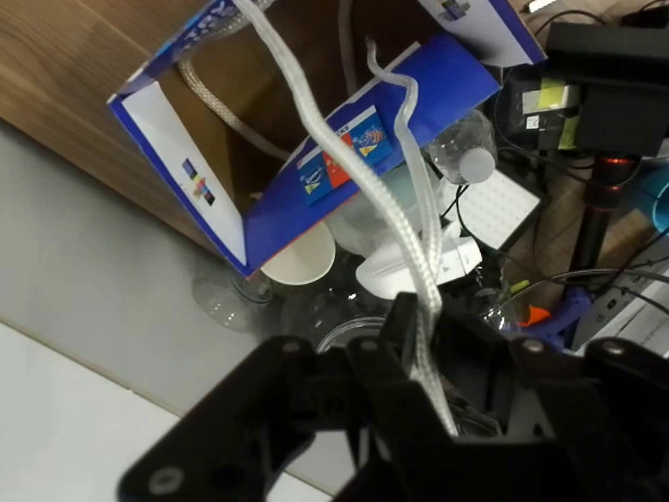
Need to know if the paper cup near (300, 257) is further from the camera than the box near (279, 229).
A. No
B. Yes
B.
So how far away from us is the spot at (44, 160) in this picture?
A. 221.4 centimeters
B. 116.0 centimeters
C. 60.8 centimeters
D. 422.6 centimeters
C.
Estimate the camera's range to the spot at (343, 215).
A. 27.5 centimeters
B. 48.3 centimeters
B.
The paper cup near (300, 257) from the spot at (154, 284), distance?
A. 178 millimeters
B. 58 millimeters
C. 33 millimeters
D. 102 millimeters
A.
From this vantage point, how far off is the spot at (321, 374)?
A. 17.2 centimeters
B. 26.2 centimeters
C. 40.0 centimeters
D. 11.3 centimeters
D.
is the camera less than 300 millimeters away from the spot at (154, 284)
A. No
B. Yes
A.
